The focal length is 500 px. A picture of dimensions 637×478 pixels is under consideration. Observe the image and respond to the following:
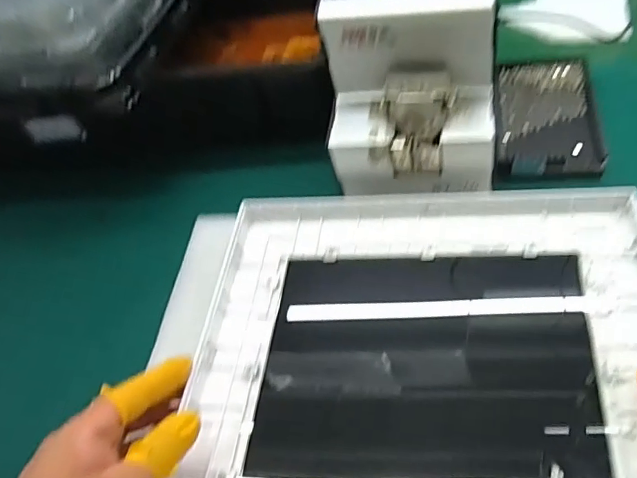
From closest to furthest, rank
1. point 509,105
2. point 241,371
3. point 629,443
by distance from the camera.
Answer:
point 629,443 < point 241,371 < point 509,105

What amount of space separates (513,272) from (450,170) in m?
0.603

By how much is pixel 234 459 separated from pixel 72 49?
0.311 meters

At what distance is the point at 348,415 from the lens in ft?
3.894

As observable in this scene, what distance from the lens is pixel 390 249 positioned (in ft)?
1.247

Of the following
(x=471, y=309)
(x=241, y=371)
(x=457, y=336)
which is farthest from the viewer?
(x=457, y=336)

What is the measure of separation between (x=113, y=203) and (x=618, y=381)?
0.640 m

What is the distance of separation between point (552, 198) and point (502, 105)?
141 mm

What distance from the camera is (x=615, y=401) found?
10.48 inches

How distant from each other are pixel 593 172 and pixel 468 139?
12.6 cm

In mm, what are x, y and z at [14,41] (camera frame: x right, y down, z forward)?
(-207, -136, 413)

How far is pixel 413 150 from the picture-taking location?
0.369 metres

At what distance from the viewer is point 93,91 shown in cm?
43.3

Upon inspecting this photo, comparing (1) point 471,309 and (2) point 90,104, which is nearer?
(2) point 90,104

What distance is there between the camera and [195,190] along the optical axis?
751 mm

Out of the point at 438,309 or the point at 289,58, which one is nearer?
the point at 289,58

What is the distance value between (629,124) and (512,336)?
61.8 cm

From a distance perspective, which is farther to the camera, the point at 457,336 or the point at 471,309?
the point at 457,336

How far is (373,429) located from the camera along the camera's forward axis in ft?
3.841

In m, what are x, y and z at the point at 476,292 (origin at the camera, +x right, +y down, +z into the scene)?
(0.313, 0.105, 0.929)

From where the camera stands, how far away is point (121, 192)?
0.720 metres

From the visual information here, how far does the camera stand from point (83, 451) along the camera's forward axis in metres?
0.268

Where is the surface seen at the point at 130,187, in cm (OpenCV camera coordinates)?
(-23.6, -6.2, 72.1)
